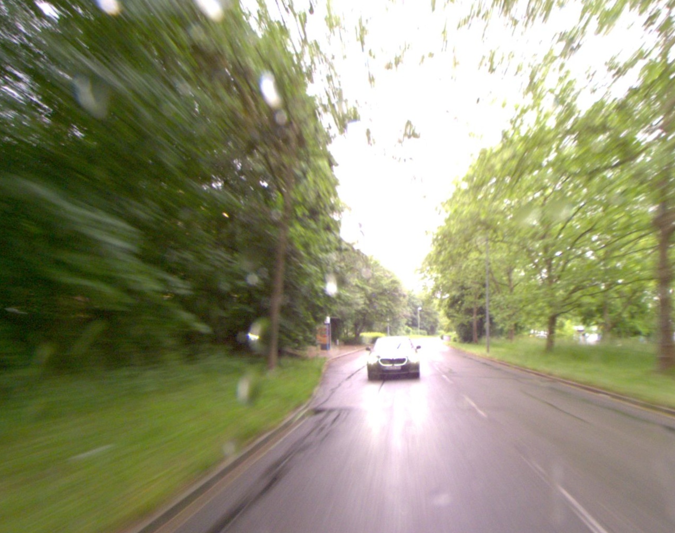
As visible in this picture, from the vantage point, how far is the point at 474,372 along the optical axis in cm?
1824

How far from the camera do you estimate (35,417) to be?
6896mm

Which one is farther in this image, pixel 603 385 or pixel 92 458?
pixel 603 385

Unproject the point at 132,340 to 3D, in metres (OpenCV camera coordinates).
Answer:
(-4.81, 1.83, 12.15)

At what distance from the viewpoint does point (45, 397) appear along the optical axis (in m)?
7.55

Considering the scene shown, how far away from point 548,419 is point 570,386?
5.93 metres

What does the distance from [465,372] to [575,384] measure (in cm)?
542

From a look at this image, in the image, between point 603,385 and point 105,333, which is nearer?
point 603,385

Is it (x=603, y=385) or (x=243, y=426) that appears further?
(x=603, y=385)

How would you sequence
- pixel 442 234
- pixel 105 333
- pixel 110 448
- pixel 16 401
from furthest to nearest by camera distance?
pixel 442 234
pixel 105 333
pixel 16 401
pixel 110 448

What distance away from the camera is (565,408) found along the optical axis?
953cm

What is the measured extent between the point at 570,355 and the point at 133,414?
19787 mm

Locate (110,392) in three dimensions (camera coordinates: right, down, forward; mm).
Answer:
(-4018, 2316, 9061)

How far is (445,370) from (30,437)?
50.9ft

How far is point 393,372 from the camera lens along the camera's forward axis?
53.9 ft

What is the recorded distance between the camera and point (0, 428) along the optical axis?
628cm

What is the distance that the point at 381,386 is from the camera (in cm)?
1496

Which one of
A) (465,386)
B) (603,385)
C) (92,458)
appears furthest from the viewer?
(465,386)

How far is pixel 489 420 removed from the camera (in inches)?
322

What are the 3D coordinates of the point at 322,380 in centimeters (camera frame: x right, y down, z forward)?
(-43, 393, 1636)

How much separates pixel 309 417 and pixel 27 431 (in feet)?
18.6

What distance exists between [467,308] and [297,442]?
56301mm

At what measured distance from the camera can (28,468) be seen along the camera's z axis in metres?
5.11
